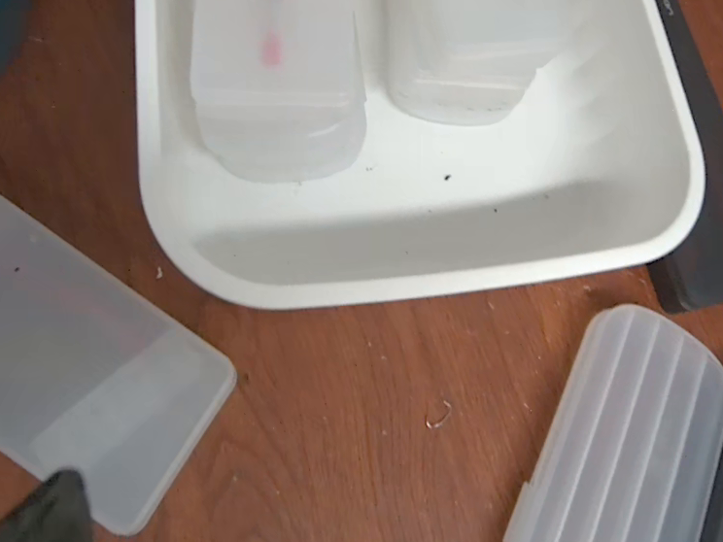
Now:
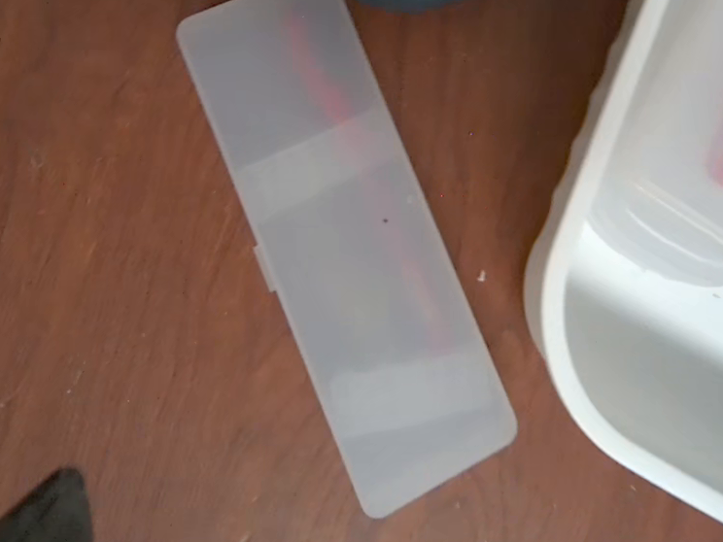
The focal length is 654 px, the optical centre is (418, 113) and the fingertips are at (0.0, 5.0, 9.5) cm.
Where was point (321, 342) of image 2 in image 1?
[7, 419]
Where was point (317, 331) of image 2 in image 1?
out of view
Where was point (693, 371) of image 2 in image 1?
[379, 233]
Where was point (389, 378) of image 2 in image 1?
[93, 404]
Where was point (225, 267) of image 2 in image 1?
out of view
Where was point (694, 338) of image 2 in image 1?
[371, 211]
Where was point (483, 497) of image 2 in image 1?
[256, 456]
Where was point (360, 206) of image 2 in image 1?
out of view
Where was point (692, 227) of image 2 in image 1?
[271, 107]
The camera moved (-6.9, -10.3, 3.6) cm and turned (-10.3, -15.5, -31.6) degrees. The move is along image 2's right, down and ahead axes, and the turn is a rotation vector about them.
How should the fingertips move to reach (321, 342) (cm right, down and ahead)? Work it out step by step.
Same point in image 1: (7, 419)
Lens distortion: small
Without the rotation = (7, 419) rotated by (10.3, 15.5, 31.6) degrees = (174, 90)
Parallax in y = 90 - 342 = -252 px
Pixels from centre = 90 - 113 = -23 px
Depth = (focal length × move down - pixels from centre × move ahead) / parallax = (654 × (-10.3) - (-23) × 3.6) / (-252) = (-6736.2 - (-82.8)) / (-252) = -6653.4 / (-252) = 26.4 cm
Right of the camera ≈ -3.9 cm
Down from the camera ≈ 8.6 cm
Offset = (right, down, depth) - fingertips = (-3.9, 8.6, 26.4) - (0.0, 5.0, 9.5) = (-3.9, 3.6, 16.9) cm
Is that point where the fingertips would close? no
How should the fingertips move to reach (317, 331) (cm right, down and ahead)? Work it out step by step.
Same point in image 1: out of view, so can't triangulate
Depth ≈ 26.3 cm
Right of the camera ≈ -4.1 cm
Down from the camera ≈ 8.2 cm
Offset = (right, down, depth) - fingertips = (-4.1, 8.2, 26.3) - (0.0, 5.0, 9.5) = (-4.1, 3.2, 16.8) cm
Is that point where the fingertips would close? no
